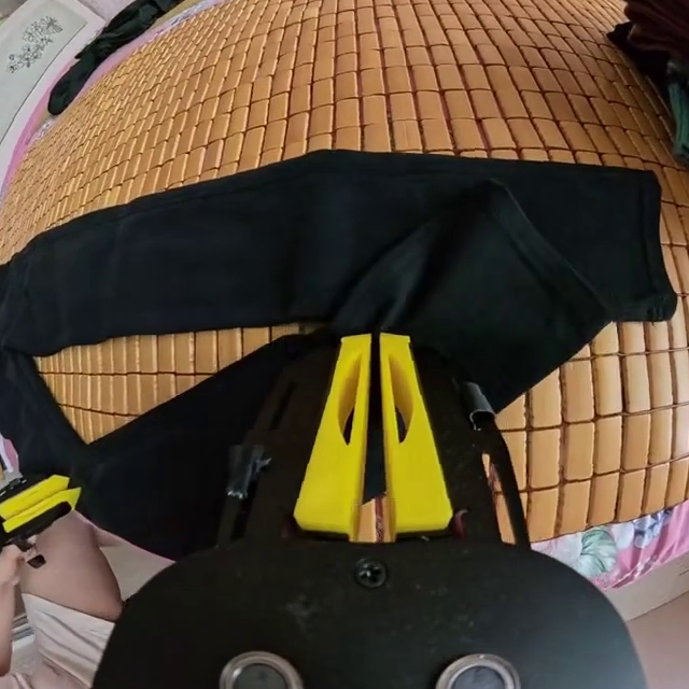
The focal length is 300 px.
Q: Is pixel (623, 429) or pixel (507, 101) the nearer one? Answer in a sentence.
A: Looking at pixel (623, 429) and pixel (507, 101), the camera sits closer to pixel (623, 429).
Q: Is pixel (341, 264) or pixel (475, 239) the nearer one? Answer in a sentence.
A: Looking at pixel (341, 264) and pixel (475, 239), the camera sits closer to pixel (475, 239).
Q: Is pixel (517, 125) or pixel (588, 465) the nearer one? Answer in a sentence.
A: Looking at pixel (517, 125) and pixel (588, 465), the camera sits closer to pixel (588, 465).
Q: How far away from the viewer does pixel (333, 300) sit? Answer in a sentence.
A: The distance between the lens and pixel (333, 300) is 17.7 centimetres.
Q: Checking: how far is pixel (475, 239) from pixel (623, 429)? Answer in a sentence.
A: Between pixel (475, 239) and pixel (623, 429), the distance is 15.0 centimetres.
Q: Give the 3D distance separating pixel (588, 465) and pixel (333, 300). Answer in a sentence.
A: Pixel (588, 465) and pixel (333, 300) are 18.6 centimetres apart.
